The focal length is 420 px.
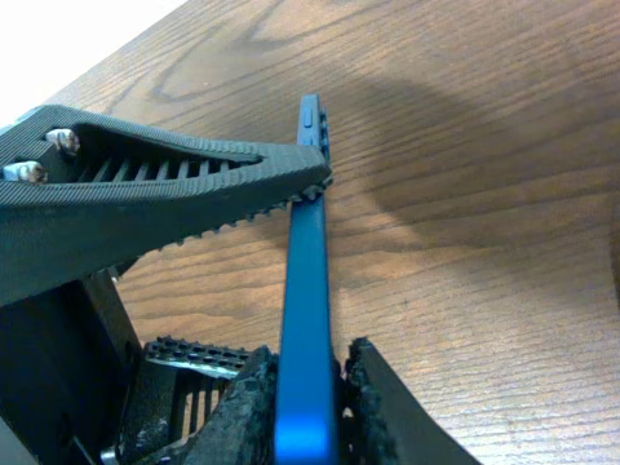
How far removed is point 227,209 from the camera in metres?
0.08

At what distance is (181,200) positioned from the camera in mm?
77

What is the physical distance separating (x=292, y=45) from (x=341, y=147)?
0.373 ft

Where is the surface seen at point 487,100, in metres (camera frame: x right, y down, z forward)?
(0.111, -0.083, 0.264)

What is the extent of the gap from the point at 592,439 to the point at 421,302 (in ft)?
0.33

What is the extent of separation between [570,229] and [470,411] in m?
0.11

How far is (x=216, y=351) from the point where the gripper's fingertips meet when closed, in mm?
73

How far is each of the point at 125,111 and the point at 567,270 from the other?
42.3 cm

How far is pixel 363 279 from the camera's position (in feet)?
0.89

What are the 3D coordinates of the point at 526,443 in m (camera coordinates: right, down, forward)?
(0.108, 0.106, 0.211)

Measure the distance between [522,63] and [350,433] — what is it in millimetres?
262

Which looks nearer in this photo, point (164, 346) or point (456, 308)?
point (164, 346)

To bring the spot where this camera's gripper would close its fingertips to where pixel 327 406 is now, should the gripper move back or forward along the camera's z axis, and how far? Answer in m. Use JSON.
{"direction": "back", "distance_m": 0.028}

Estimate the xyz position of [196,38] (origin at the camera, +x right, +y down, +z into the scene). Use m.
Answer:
(-0.113, -0.195, 0.414)

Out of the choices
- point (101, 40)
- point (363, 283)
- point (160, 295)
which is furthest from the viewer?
point (101, 40)

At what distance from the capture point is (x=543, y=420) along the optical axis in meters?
0.21

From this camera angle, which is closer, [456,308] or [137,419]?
[137,419]

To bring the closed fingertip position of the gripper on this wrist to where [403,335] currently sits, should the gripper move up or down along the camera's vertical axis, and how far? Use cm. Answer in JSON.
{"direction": "down", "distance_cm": 2.7}

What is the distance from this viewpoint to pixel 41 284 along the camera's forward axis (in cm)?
7.0

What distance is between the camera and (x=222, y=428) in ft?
0.21

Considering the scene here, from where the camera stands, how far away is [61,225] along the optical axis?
2.65 inches

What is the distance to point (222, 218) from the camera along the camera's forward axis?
83 millimetres

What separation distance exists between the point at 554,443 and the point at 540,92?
0.19 meters

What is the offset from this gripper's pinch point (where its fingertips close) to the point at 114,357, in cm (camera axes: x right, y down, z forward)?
(-6.2, 0.7, 4.1)

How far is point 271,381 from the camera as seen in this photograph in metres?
0.08

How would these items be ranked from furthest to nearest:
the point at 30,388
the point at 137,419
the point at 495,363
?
the point at 495,363, the point at 137,419, the point at 30,388

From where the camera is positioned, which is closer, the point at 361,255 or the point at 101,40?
the point at 361,255
